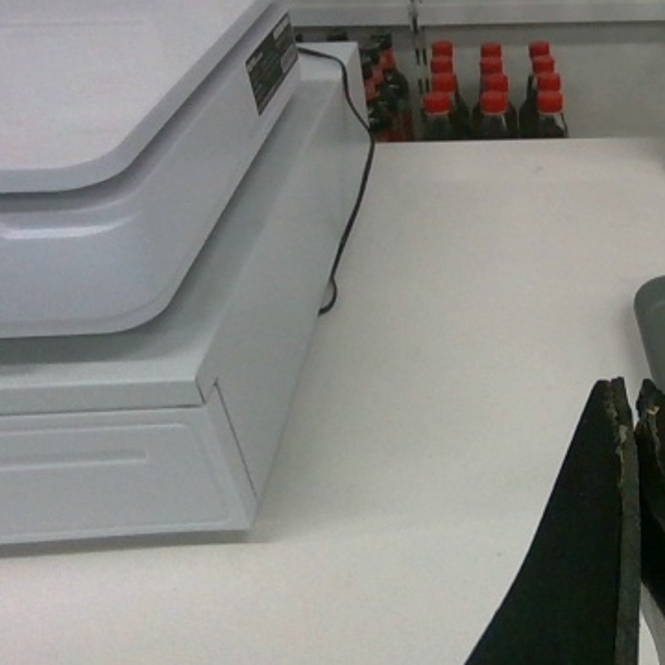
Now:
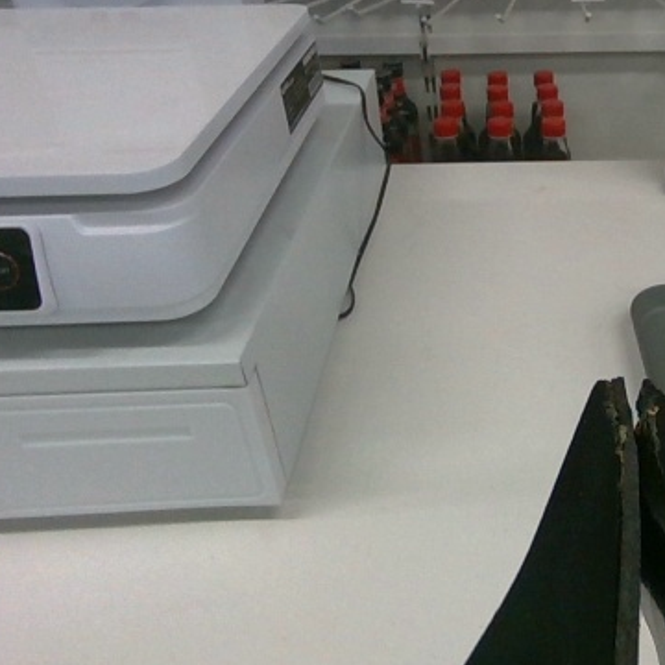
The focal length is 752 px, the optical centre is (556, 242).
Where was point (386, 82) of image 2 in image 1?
[375, 54]
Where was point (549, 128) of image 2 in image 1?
[545, 102]
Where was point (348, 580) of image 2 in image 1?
[325, 614]
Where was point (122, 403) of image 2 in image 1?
[65, 425]
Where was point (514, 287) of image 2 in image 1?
[508, 277]
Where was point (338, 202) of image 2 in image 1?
[317, 188]
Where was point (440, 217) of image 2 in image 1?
[430, 200]
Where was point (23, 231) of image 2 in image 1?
out of view
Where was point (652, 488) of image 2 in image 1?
on the gripper
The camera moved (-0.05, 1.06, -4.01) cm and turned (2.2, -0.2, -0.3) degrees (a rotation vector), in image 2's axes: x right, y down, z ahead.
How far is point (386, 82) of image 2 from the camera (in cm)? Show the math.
In image 1: (375, 54)
Lens distortion: small
Without the rotation = (375, 54) rotated by (-2.2, 0.2, 0.3) degrees = (380, 84)
Disparity in x = 380 - 386 = -6 px, too small to triangulate
Depth by eye ≈ 106.5 cm
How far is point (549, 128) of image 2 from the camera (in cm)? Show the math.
In image 1: (545, 102)
Lens distortion: small
Without the rotation = (545, 102) rotated by (-2.2, 0.2, 0.3) degrees = (548, 132)
Disparity in y = 132 - 128 = 4 px, too small to triangulate
Depth by eye ≈ 93.1 cm
